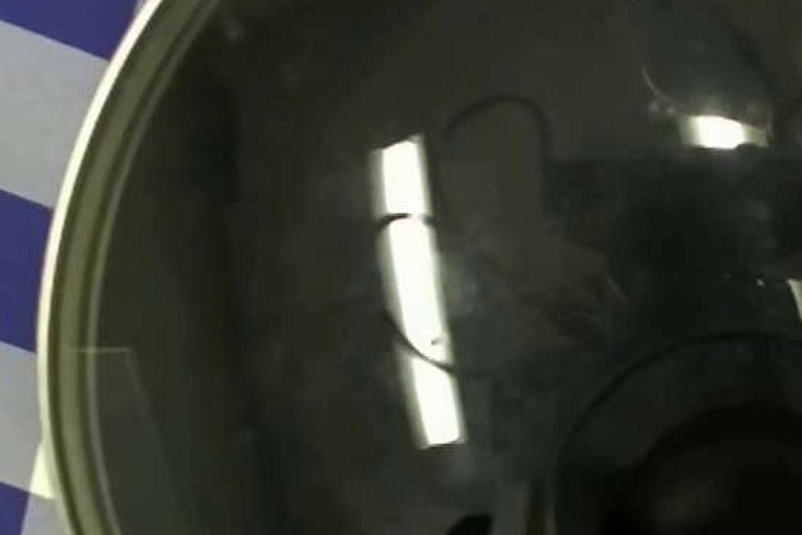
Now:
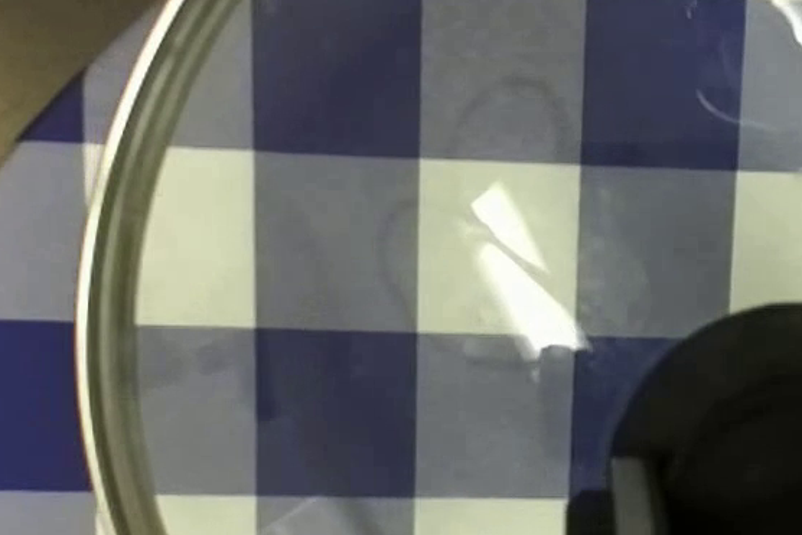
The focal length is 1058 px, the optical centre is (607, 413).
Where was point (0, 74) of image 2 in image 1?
out of view
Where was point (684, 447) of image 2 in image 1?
moved
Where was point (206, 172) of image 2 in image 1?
out of view
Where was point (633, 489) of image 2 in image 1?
on the gripper
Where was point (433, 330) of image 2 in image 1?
out of view
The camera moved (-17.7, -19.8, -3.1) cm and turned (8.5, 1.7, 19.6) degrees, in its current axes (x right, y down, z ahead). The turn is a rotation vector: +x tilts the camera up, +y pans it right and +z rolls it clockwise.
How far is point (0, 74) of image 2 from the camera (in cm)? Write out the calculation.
In image 1: out of view, so can't triangulate
Depth by eye ≈ 104.3 cm
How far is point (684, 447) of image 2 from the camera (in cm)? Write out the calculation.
In image 1: it moved, so can't triangulate
Depth by eye ≈ 15.8 cm
